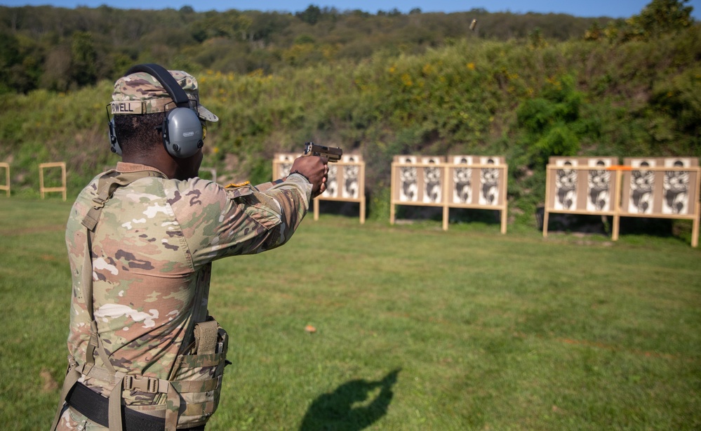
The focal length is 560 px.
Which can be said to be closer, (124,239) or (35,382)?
(124,239)

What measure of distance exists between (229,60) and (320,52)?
6.40m

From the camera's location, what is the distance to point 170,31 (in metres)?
51.0

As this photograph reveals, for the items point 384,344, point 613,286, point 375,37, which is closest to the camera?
point 384,344

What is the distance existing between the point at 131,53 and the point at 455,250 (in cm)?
3855

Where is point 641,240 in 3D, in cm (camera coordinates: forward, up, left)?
(1169, -52, -611)

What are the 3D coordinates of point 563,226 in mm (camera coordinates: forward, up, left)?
(12914, -252, -4933)

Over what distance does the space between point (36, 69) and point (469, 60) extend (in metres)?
27.9

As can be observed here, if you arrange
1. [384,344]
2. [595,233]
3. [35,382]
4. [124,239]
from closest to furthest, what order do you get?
[124,239]
[35,382]
[384,344]
[595,233]

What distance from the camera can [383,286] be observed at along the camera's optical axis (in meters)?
7.44

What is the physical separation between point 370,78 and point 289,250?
8.93 m

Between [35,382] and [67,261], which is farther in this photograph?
[67,261]

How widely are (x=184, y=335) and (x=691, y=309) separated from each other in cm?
655

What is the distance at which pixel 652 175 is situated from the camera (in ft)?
38.5

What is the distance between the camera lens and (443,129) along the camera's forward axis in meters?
14.9

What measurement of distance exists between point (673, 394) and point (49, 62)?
36709 mm

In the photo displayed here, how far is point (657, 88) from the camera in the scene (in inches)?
502

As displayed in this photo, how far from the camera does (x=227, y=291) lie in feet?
22.9

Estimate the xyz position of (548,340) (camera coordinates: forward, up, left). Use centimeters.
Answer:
(542, -122, -193)

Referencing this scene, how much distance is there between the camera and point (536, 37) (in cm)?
1625

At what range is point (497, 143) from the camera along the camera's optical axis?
46.7ft

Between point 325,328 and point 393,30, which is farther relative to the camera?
point 393,30

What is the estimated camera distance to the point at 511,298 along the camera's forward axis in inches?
271
